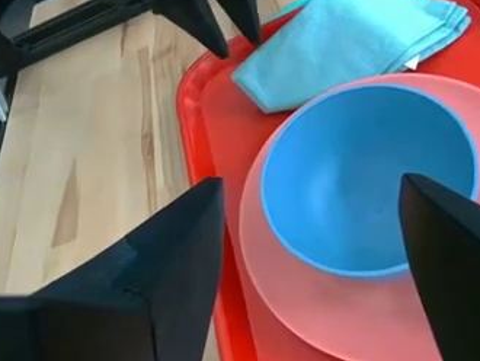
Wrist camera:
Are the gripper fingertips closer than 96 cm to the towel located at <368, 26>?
Yes.
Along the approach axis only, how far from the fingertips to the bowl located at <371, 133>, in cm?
25.8
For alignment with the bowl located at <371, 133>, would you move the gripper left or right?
right
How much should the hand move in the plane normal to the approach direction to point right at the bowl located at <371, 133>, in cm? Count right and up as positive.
7.5, -9.5
